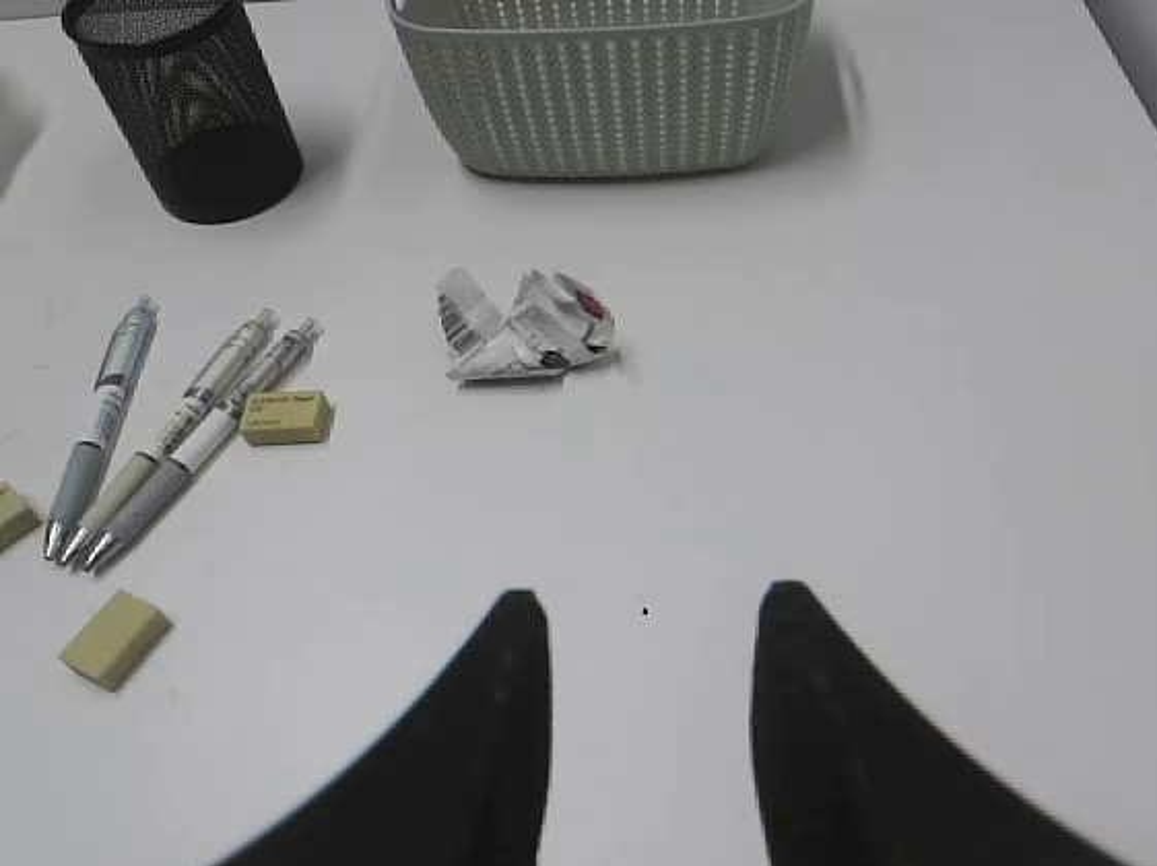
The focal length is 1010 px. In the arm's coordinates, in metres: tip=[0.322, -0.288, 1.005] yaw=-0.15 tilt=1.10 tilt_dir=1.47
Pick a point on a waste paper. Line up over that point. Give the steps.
Waste paper: at (526, 330)
Where the gripper would land: below the image
Gap right in the image ~ -0.069 m
Gap up in the image ~ 0.260 m
Image right, in the arm's axes = (cos(yaw), sin(yaw)) = (cos(-0.15), sin(-0.15)) = (0.989, -0.149)
Image up, in the arm's axes = (-sin(yaw), cos(yaw)) = (0.149, 0.989)
Move = gap right * image right + gap up * image up = -0.069 * (0.989, -0.149) + 0.260 * (0.149, 0.989) = (-0.030, 0.267) m
New position = tip + move = (0.322, -0.288) + (-0.030, 0.267) = (0.292, -0.021) m
Length of the move = sqrt((-0.030)**2 + 0.267**2) = 0.269 m
Lined up before the move (within 0.02 m)? 0.269 >= 0.02, so no
